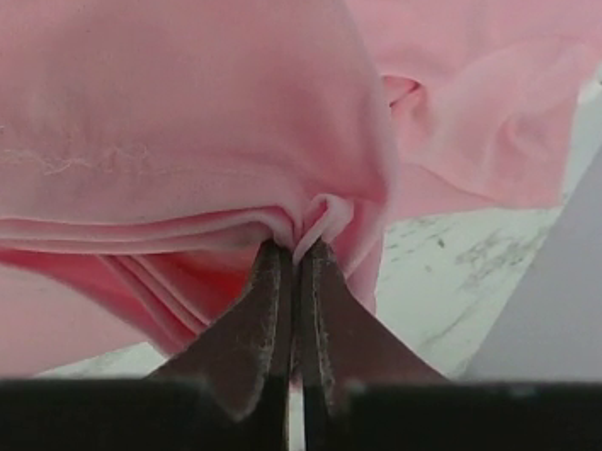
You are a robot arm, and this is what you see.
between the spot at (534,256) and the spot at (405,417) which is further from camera spot at (534,256)
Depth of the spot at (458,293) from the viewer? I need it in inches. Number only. 22.0
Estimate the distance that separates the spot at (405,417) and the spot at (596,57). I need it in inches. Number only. 17.0
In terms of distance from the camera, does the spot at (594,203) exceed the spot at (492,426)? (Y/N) Y
